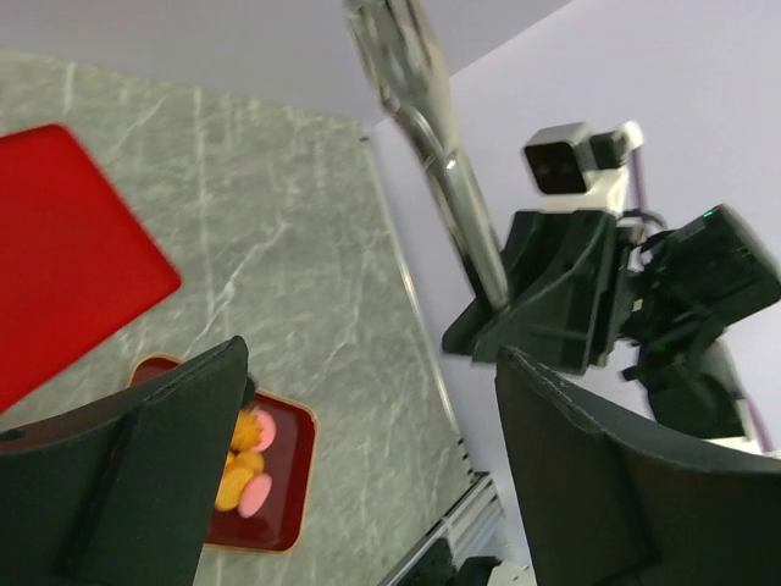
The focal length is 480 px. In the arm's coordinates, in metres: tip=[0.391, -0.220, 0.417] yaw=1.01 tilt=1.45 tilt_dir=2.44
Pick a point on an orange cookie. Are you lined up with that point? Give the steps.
Orange cookie: pixel (237, 476)
Where the gripper would land if lowered vertically: (8, 469)
Error right in the image ≈ 0.191 m
Error up in the image ≈ 0.015 m
Image right, in the arm's axes = (cos(yaw), sin(yaw)) = (cos(1.01), sin(1.01)) = (0.532, 0.847)
Image up, in the arm's axes = (-sin(yaw), cos(yaw)) = (-0.847, 0.532)
Move = error right * image right + error up * image up = 0.191 * (0.532, 0.847) + 0.015 * (-0.847, 0.532) = (0.089, 0.170) m
Goal = tip + move = (0.391, -0.220) + (0.089, 0.170) = (0.480, -0.050) m
Length of the move = sqrt(0.089^2 + 0.170^2) = 0.192 m
Lined up (within 0.02 m)? 0.192 >= 0.02, so no
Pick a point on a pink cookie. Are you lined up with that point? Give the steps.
Pink cookie: pixel (256, 491)
Where the gripper would land if lowered vertically: (8, 469)
Error right in the image ≈ 0.222 m
Error up in the image ≈ 0.005 m (measured parallel to the ground, though from here the point appears below the landing spot)
Image right, in the arm's axes = (cos(yaw), sin(yaw)) = (cos(1.01), sin(1.01)) = (0.532, 0.847)
Image up, in the arm's axes = (-sin(yaw), cos(yaw)) = (-0.847, 0.532)
Move = error right * image right + error up * image up = 0.222 * (0.532, 0.847) + 0.005 * (-0.847, 0.532) = (0.114, 0.191) m
Goal = tip + move = (0.391, -0.220) + (0.114, 0.191) = (0.505, -0.029) m
Length of the move = sqrt(0.114^2 + 0.191^2) = 0.222 m
Lined up (within 0.02 m)? 0.222 >= 0.02, so no
